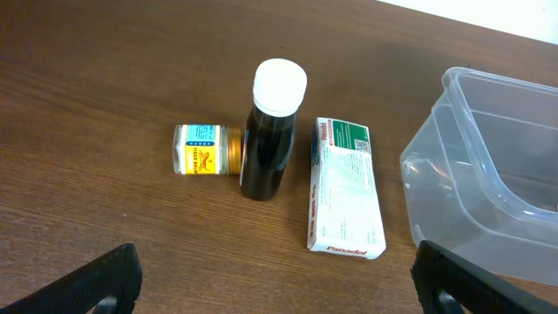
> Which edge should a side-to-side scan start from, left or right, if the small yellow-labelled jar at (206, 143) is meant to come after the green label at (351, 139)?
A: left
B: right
B
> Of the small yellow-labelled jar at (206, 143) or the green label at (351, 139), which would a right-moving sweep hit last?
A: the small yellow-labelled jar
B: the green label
B
